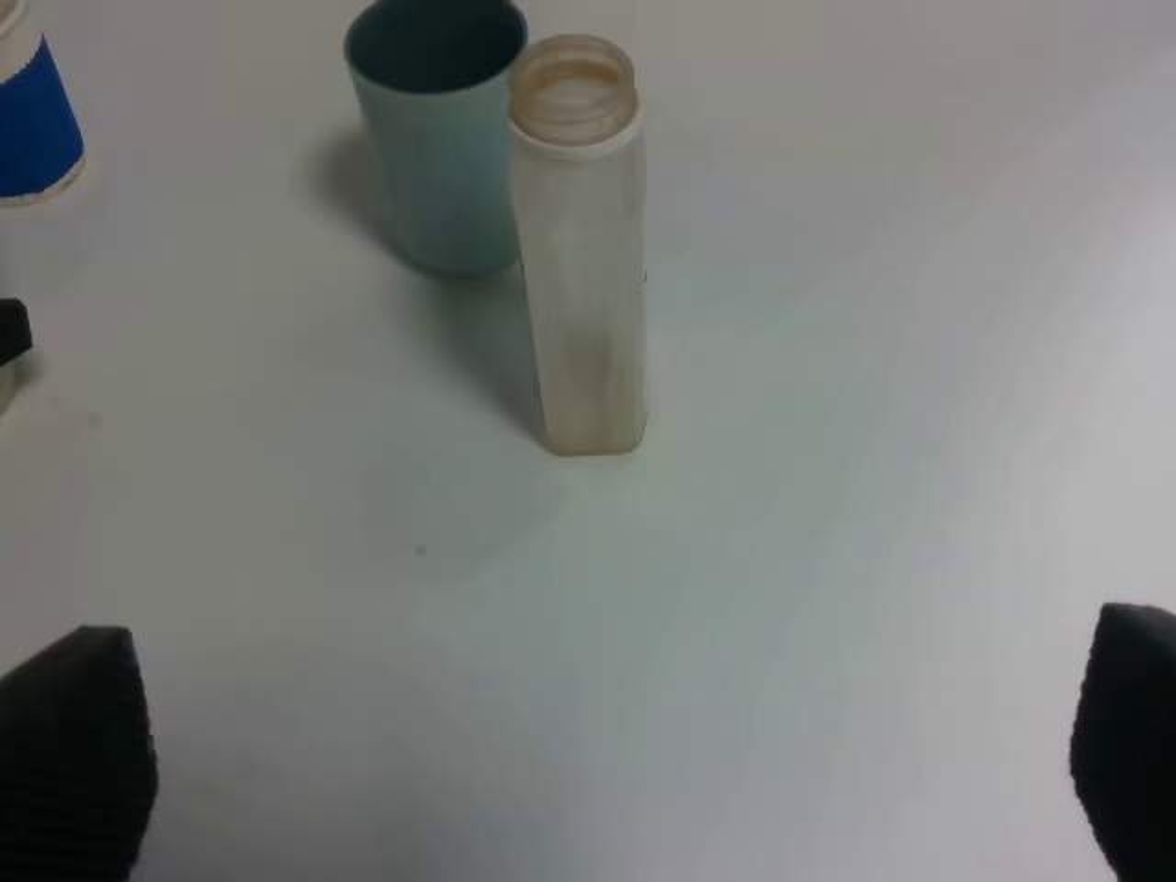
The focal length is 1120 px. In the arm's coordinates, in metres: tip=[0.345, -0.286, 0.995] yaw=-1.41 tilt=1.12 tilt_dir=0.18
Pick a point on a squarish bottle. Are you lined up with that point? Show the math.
Squarish bottle: at (585, 258)
Going straight down, the gripper lands: below the picture
Offset right in the picture ≈ -0.001 m
Offset up in the picture ≈ 0.205 m
Picture right, in the arm's axes = (cos(yaw), sin(yaw)) = (cos(-1.41), sin(-1.41)) = (0.160, -0.987)
Picture up, in the arm's axes = (-sin(yaw), cos(yaw)) = (0.987, 0.160)
Move = offset right × picture right + offset up × picture up = -0.001 × (0.160, -0.987) + 0.205 × (0.987, 0.160) = (0.202, 0.034) m
New position = tip + move = (0.345, -0.286) + (0.202, 0.034) = (0.547, -0.252) m
Length of the move = √(0.202² + 0.034²) = 0.205 m
Lined up (within 0.02 m)? 0.205 ≥ 0.02, so no
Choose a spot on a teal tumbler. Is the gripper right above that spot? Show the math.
Teal tumbler: at (436, 127)
Going straight down, the gripper lands: below the picture
Offset right in the picture ≈ -0.054 m
Offset up in the picture ≈ 0.298 m
Picture right, in the arm's axes = (cos(yaw), sin(yaw)) = (cos(-1.41), sin(-1.41)) = (0.160, -0.987)
Picture up, in the arm's axes = (-sin(yaw), cos(yaw)) = (0.987, 0.160)
Move = offset right × picture right + offset up × picture up = -0.054 × (0.160, -0.987) + 0.298 × (0.987, 0.160) = (0.285, 0.101) m
New position = tip + move = (0.345, -0.286) + (0.285, 0.101) = (0.630, -0.185) m
Length of the move = √(0.285² + 0.101²) = 0.302 m
Lined up (within 0.02 m)? 0.302 ≥ 0.02, so no
